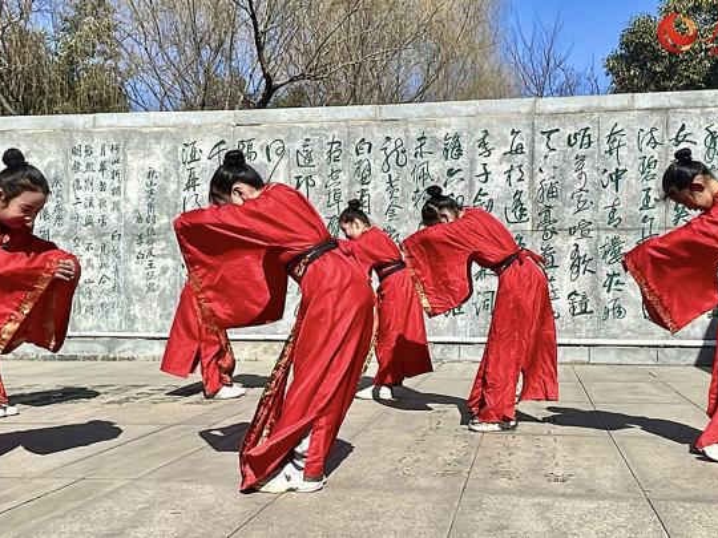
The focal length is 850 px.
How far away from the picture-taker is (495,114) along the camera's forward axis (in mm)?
9039

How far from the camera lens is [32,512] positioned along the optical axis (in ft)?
10.9

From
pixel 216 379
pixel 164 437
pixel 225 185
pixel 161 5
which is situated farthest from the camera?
pixel 161 5

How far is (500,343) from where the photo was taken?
16.7ft

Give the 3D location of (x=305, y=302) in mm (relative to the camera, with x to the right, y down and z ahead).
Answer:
(-232, 143, 3636)

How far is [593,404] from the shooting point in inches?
247

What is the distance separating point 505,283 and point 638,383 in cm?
293

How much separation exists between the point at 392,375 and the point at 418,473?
2446 mm

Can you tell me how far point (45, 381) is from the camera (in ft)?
25.4

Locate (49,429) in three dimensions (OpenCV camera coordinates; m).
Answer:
(-1.93, 1.01, 5.22)

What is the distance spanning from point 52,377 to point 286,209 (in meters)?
5.27

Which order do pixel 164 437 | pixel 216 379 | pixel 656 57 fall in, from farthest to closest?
pixel 656 57, pixel 216 379, pixel 164 437

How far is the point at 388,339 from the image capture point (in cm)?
645

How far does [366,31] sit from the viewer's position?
15.7m

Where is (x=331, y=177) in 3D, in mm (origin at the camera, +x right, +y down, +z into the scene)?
(-299, -1004, 9262)

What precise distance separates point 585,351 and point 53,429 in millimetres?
5593

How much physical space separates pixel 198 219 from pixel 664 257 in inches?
94.0

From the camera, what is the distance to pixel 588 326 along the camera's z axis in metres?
8.84

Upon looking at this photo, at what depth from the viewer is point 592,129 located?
8.89 meters

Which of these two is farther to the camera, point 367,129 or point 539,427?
point 367,129

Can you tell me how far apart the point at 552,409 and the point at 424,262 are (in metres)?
1.53

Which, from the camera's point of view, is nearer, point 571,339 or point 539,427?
point 539,427
